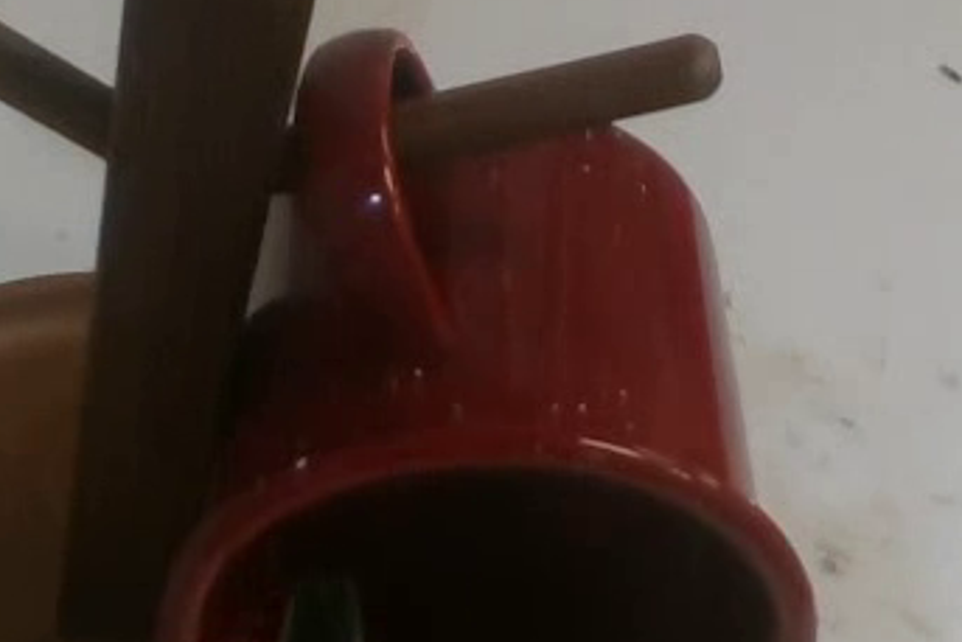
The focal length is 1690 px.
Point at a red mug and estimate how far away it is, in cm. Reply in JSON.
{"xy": [492, 427], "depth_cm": 23.7}
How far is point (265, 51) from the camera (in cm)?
22.4
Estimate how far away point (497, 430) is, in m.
0.237
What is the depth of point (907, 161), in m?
0.498
